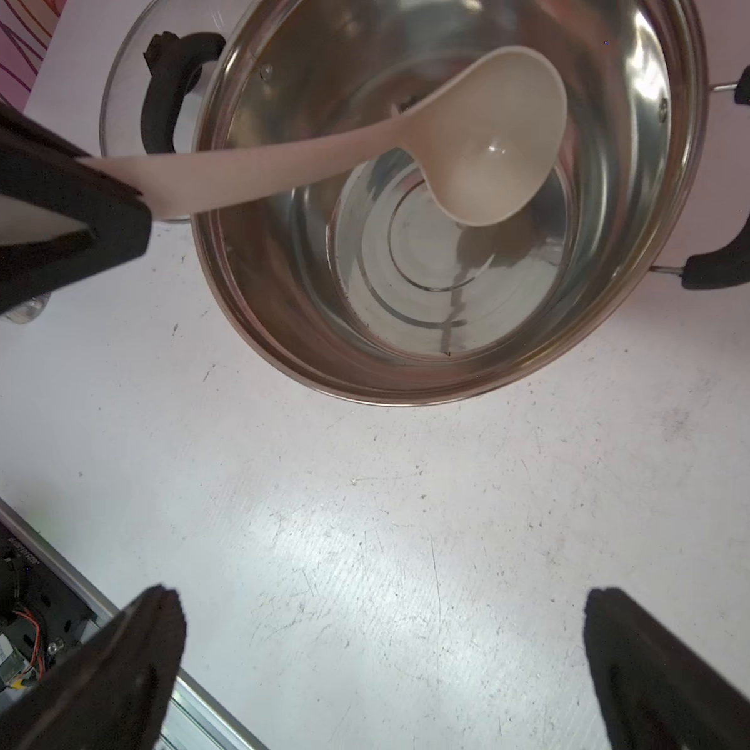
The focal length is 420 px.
How far do I need to slide sideways to line up with the round steel pot @ 405,308 in metres?
right: 0.009 m
Give the along-axis distance from the fingertip plane to the spoon @ 484,131. [metres]
0.225 m
What's the camera's distance to the round steel pot @ 405,308 in metres?
0.332 m
Determine the left-right offset of the spoon @ 484,131 from the fingertips. [metres]
right: 0.054 m
In the tool frame, what's the up-or-down component of the offset to the spoon @ 484,131 from the tool axis in metres?
up: 0.097 m
